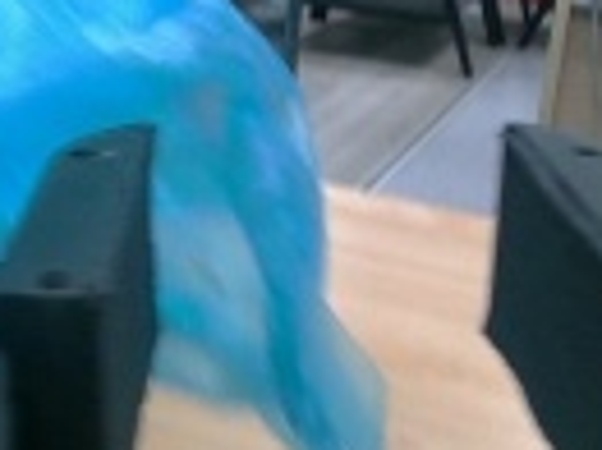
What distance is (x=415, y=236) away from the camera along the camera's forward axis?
59.5 centimetres

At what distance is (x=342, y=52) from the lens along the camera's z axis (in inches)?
144.00

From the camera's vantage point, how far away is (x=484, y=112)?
10.163ft

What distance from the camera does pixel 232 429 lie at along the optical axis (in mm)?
405

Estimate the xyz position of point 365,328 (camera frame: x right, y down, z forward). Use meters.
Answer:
(0.030, 0.049, 0.487)

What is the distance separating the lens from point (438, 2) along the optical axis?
341.8 centimetres

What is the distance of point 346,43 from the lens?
3.818 metres

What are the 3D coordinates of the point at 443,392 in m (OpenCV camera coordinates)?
(0.061, 0.072, 0.443)

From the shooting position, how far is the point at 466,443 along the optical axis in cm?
40.9

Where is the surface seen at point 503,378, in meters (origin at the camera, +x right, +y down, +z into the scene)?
(0.089, 0.068, 0.457)

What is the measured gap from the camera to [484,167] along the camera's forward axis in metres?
2.636

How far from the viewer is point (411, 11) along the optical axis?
347.1cm
